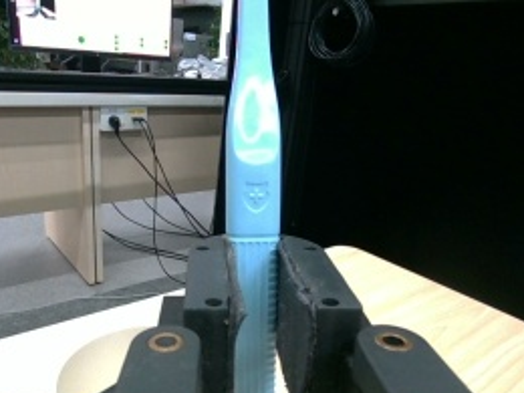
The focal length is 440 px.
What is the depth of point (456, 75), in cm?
98.0
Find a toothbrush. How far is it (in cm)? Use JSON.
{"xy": [250, 113], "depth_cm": 9.2}
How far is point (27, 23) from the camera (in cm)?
151.9
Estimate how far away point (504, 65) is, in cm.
90.1
